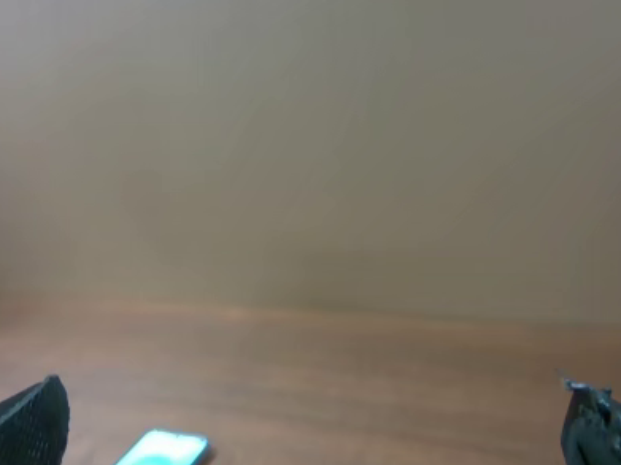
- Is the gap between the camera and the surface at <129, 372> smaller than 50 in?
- Yes
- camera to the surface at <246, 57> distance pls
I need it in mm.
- Approximately 648 mm.
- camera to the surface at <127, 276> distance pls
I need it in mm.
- That's 827 mm.
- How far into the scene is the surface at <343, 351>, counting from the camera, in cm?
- Somewhere near 61.1 cm.
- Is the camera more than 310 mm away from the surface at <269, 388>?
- Yes
